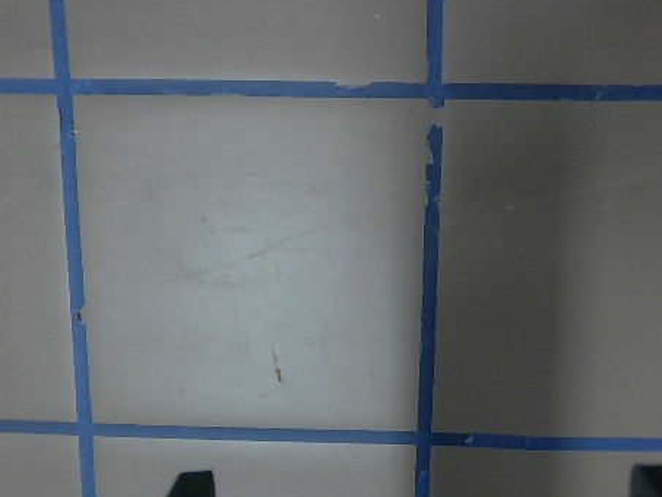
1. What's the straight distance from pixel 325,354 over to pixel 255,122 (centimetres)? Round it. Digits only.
16
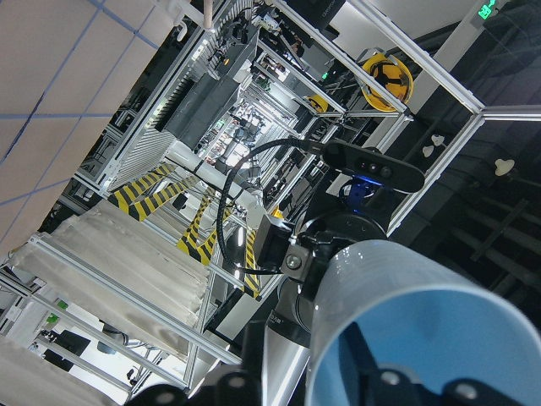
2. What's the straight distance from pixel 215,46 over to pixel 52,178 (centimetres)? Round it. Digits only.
124
